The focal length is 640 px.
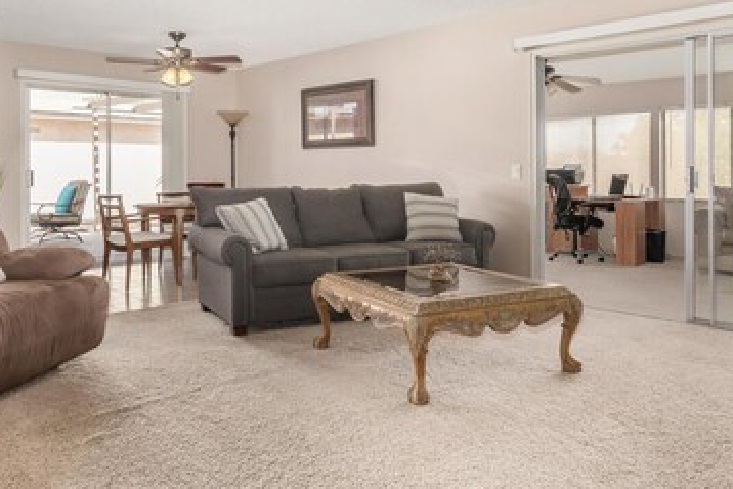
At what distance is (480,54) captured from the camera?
557cm

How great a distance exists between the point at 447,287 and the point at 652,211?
5.50 m

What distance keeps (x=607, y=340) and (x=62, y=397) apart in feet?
10.3

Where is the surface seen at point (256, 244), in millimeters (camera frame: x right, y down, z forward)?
(-751, -8, 4269)

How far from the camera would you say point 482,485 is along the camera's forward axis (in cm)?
221

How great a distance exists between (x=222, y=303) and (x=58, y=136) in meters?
4.69

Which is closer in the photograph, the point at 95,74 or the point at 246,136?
the point at 95,74

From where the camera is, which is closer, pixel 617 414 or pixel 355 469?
pixel 355 469

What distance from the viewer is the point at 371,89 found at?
21.4 feet

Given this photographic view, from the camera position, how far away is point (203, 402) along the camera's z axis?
2866 millimetres

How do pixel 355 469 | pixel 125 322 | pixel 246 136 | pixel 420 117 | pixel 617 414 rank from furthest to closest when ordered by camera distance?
pixel 246 136 > pixel 420 117 > pixel 125 322 > pixel 617 414 > pixel 355 469

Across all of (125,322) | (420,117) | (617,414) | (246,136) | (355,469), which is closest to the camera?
(355,469)

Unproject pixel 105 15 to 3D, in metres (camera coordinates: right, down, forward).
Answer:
(-2.28, -2.00, 5.18)

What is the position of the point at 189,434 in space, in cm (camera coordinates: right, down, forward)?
(-70, 74, 252)

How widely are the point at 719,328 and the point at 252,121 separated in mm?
5491

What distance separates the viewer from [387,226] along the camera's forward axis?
5.25 metres

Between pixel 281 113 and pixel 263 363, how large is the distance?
15.5 ft

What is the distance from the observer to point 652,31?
15.2 ft

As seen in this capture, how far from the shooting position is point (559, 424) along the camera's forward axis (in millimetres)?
2751

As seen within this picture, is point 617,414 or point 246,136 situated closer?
point 617,414

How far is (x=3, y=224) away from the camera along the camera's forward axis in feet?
20.1

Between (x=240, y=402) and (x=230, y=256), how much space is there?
126 centimetres

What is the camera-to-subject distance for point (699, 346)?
160 inches
